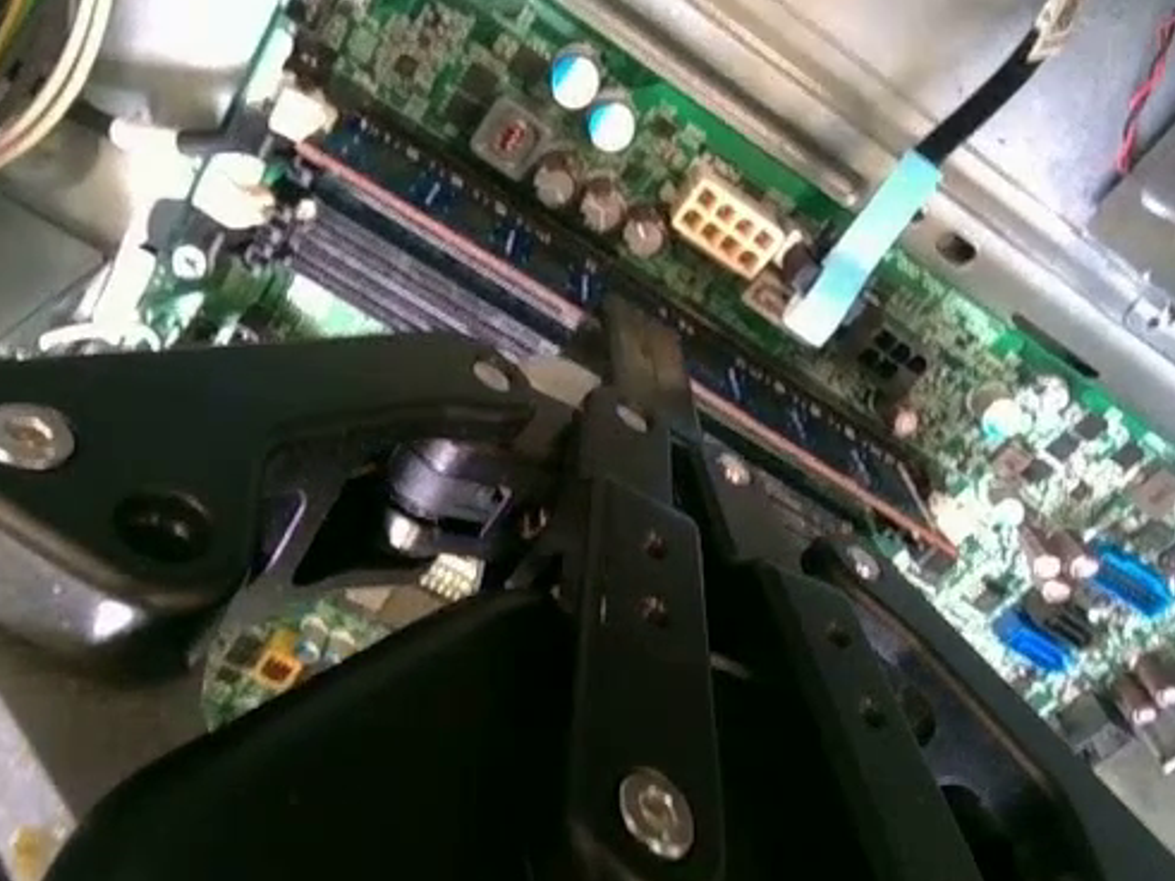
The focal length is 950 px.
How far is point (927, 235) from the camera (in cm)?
18.7
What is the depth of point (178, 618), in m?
0.065
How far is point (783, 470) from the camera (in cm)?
18.8
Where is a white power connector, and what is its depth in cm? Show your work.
Position in the image: (728, 238)
Edge pixels: (682, 192), (776, 261)
Size in pixels = √((776 − 682)² + (261 − 192)²) = 117 px
Actual size ≈ 2.1 cm
Depth = focal length × actual size ÷ size in pixels = 950 × 2.1 ÷ 117 = 17.1 cm
